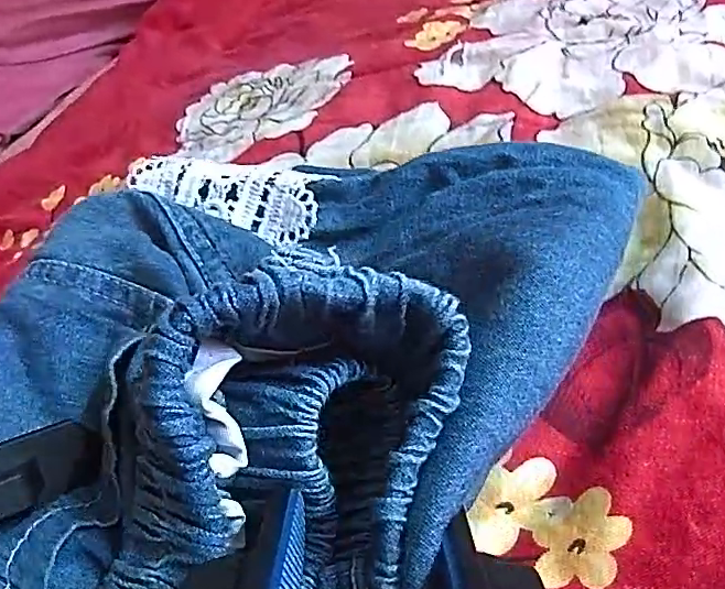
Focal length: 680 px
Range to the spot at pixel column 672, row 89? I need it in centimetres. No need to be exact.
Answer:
It's about 26 cm away.
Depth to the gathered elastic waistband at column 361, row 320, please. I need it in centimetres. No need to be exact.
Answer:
Approximately 13 cm.
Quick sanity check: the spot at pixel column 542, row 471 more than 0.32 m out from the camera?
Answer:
No
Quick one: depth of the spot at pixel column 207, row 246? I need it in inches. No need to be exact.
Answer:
Close to 7 in.
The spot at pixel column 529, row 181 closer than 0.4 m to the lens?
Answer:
Yes
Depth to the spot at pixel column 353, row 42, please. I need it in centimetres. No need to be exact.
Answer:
Maybe 40 cm.
